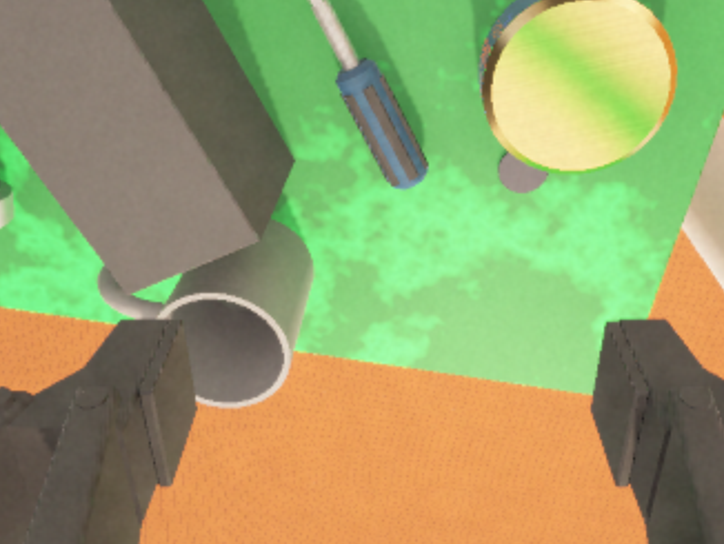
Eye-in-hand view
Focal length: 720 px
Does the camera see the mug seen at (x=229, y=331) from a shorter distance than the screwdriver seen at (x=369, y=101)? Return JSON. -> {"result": false}
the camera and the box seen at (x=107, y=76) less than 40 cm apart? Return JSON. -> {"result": true}
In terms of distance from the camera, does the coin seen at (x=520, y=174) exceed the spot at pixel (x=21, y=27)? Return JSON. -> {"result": true}
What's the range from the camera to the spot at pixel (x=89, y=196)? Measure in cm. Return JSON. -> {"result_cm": 29.3}
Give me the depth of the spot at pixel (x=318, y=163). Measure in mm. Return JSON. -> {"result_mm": 369}
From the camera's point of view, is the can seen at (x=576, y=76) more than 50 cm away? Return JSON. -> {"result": false}
